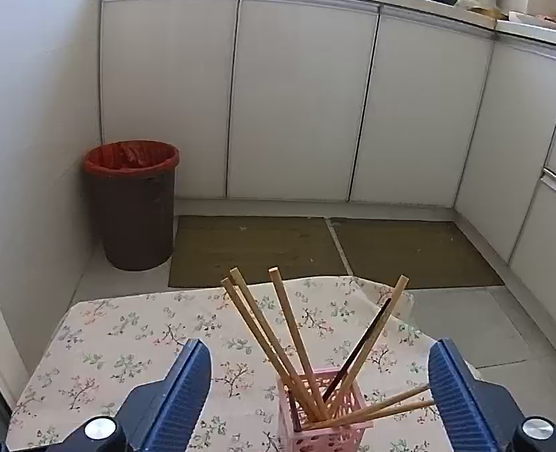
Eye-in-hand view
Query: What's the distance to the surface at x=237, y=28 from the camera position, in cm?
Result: 107.2
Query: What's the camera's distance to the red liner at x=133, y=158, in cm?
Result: 115.0
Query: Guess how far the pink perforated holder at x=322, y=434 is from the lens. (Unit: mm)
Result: 328
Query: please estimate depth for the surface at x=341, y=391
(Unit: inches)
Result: 14.8
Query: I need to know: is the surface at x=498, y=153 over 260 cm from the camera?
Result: No.
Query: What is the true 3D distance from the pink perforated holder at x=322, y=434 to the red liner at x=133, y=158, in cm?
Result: 101.4
